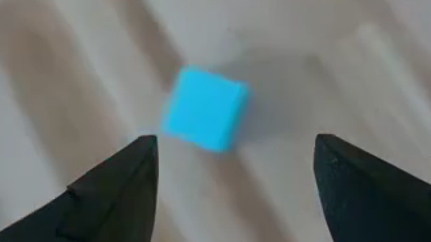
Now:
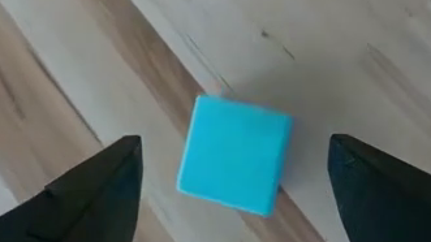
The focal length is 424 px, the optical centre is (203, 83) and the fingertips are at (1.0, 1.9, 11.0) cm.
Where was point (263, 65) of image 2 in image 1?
[232, 54]
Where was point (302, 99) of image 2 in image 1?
[259, 79]
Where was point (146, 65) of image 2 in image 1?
[148, 44]
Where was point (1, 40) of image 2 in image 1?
[39, 11]
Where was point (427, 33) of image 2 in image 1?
[352, 49]
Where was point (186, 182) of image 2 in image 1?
[168, 126]
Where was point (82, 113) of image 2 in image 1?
[96, 73]
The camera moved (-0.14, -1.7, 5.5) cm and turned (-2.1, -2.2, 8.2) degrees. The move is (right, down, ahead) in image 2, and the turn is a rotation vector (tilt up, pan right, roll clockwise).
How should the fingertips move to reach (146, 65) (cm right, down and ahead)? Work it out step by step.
Match in image 1: (148, 44)
Lens distortion: small
Corrected for the turn = (148, 44) rotated by (2.1, 2.2, -8.2) degrees = (158, 36)
Shift in y = 36 − 65 = -29 px
Pixels from centre = 36 − 83 = -47 px
Depth = (focal length × move down − pixels from centre × move ahead) ÷ shift = (424 × (-1.7) − (-47) × 5.5) ÷ (-29) = (-720.8 − (-258.5)) ÷ (-29) = -462.3 ÷ (-29) = 15.9 cm
Right of the camera = (x − centre x) × depth ÷ focal length = (146 − 203) × 15.9 ÷ 424 = -2.1 cm
Down from the camera = (y − centre y) × depth ÷ focal length = (65 − 83) × 15.9 ÷ 424 = -0.7 cm
Offset = (right, down, depth) − fingertips = (-2.1, -0.7, 15.9) − (1.0, 1.9, 11.0) = (-3.1, -2.6, 4.9) cm
Between the fingers? no
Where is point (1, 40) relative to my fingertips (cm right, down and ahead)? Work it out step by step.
Match in image 1: (39, 11)
Lens distortion: small
Corrected for the turn = (39, 11) rotated by (2.1, 2.2, -8.2) degrees = (47, 19)
Shift in x = 47 − 1 = 46 px
Pixels from centre = 47 − 203 = -156 px
Depth = (focal length × move right − pixels from centre × move ahead) ÷ shift = (424 × (-0.14) − (-156) × 5.5) ÷ 46 = (-59.36 − (-858)) ÷ 46 = 798.64 ÷ 46 = 17.4 cm
Right of the camera = (x − centre x) × depth ÷ focal length = (1 − 203) × 17.4 ÷ 424 = -8.3 cm
Down from the camera = (y − centre y) × depth ÷ focal length = (40 − 83) × 17.4 ÷ 424 = -1.8 cm
Offset = (right, down, depth) − fingertips = (-8.3, -1.8, 17.4) − (1.0, 1.9, 11.0) = (-9.3, -3.7, 6.4) cm
Between the fingers? no
